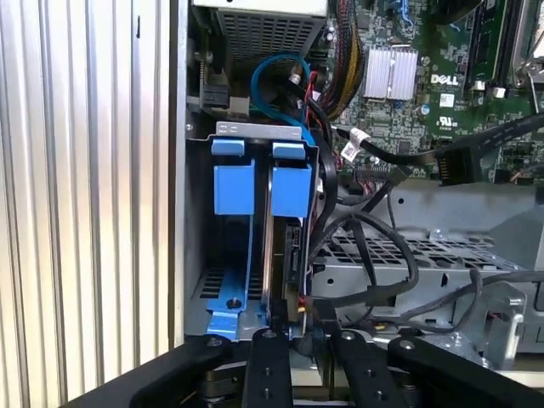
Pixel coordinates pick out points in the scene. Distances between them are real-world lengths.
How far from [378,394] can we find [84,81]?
1.124 ft

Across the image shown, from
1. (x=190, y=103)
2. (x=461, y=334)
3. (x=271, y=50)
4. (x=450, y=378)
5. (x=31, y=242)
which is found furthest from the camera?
(x=31, y=242)

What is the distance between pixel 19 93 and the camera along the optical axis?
30.4cm

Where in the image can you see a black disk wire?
(365, 293)

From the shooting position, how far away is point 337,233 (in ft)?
1.082

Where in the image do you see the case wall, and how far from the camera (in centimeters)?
[178,213], 16.5 centimeters

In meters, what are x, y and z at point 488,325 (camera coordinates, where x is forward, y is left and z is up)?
(0.220, -0.143, -0.078)

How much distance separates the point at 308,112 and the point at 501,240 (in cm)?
20.8

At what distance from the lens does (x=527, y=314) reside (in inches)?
10.41

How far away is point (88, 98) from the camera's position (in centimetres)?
31.0

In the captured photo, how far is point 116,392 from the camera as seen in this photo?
0.084 metres

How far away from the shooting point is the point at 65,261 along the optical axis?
33.4cm

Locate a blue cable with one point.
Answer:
[276,72]

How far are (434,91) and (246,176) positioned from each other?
227 mm

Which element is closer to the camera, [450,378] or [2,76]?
[450,378]

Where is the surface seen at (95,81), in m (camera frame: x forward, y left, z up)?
(0.308, 0.164, 0.117)

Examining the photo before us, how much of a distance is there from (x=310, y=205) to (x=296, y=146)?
3.3 cm

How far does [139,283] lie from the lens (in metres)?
0.344

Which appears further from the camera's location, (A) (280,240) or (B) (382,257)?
(B) (382,257)

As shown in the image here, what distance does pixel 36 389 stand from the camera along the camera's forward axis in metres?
0.357
